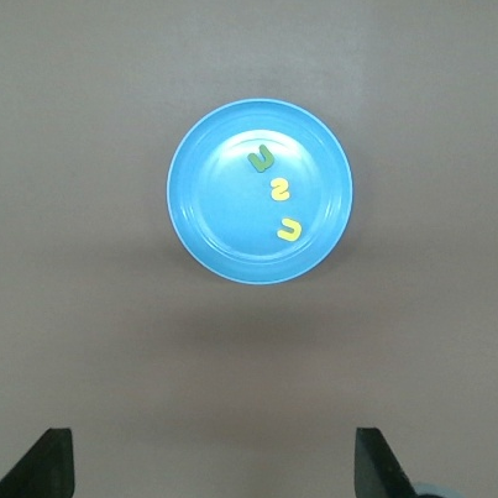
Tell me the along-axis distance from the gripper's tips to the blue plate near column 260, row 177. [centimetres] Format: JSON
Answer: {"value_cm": 37.0}
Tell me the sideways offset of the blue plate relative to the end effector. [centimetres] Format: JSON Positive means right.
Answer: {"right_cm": 2.5}
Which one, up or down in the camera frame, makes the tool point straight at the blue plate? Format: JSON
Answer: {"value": "up"}
